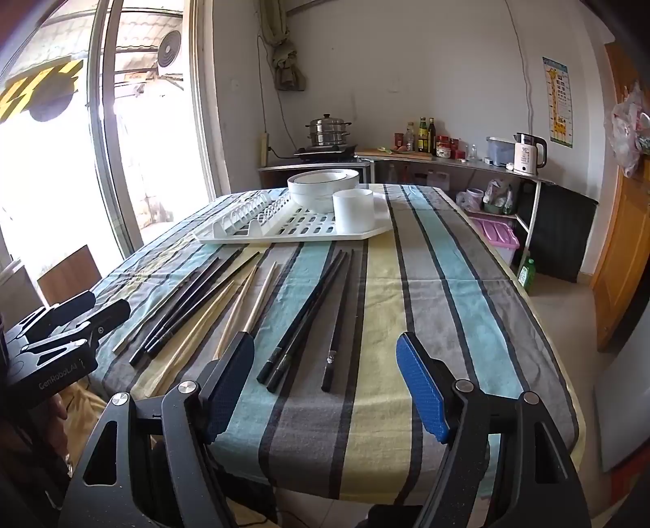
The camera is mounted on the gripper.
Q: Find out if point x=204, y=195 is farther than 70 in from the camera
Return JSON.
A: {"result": false}
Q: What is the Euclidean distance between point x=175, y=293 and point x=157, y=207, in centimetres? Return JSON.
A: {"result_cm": 352.0}
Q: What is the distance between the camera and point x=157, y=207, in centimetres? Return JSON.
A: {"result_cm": 293.0}
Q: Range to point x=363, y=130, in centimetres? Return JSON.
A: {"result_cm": 159.2}
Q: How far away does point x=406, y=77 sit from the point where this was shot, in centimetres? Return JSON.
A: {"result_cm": 126.8}
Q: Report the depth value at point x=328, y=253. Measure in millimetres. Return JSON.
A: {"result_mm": 376}
